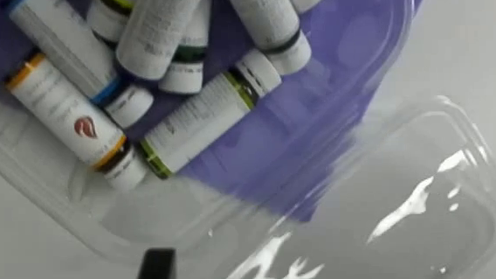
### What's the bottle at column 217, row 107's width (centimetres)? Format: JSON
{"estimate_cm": 2.3}

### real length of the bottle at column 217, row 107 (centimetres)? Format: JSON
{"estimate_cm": 7.8}

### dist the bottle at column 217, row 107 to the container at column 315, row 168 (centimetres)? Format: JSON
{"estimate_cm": 7.6}

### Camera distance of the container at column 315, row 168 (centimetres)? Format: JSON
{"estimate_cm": 35.9}

